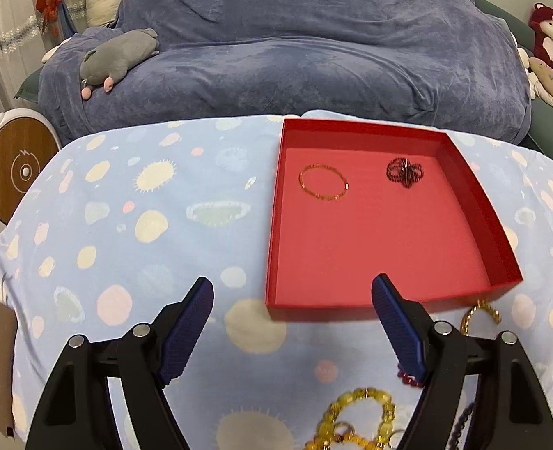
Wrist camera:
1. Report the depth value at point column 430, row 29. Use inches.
About 29.3 inches from the camera.
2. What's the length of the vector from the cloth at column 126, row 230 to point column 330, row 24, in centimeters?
Estimated: 111.4 centimeters.
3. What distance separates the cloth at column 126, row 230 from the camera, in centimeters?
That's 27.0 centimeters.
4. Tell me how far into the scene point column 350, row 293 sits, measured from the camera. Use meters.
0.216 meters, roughly.
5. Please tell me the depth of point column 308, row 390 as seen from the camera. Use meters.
0.169 meters.
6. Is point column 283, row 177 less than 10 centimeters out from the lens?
No
